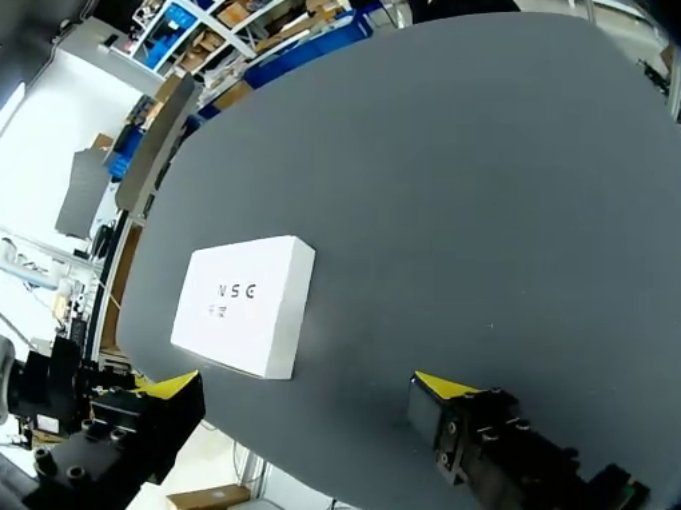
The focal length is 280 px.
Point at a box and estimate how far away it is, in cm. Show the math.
Position in the image: (245, 293)
Edges: (228, 367), (255, 240)
Size in pixels = √((255 − 228)² + (367 − 240)²) = 130 px
True size ≈ 13.8 cm
Depth = focal length × true size ÷ size in pixels = 280 × 13.8 ÷ 130 = 29.7 cm
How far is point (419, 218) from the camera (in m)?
0.24
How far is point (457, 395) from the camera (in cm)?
7.9
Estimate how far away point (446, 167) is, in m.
0.23
